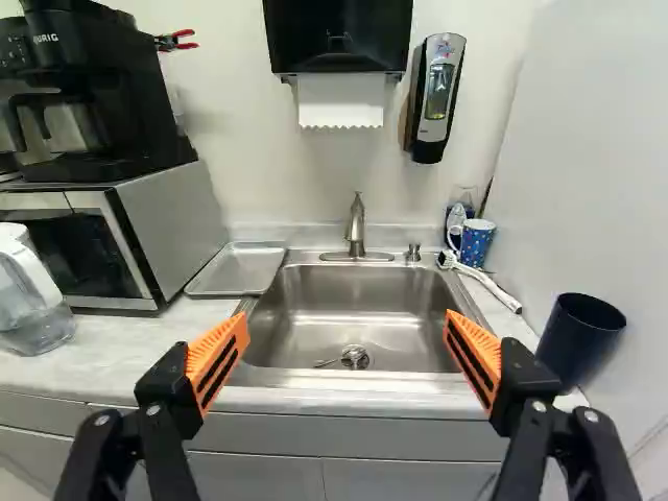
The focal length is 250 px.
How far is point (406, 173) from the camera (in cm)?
83.2
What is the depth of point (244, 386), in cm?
46.2
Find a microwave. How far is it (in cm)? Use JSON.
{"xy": [121, 244], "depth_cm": 51.8}
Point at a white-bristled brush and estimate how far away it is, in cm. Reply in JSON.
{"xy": [446, 261], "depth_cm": 77.6}
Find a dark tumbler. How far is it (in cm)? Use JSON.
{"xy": [582, 328], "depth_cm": 35.7}
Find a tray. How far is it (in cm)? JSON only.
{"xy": [242, 270], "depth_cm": 78.0}
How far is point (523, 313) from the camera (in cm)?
60.2
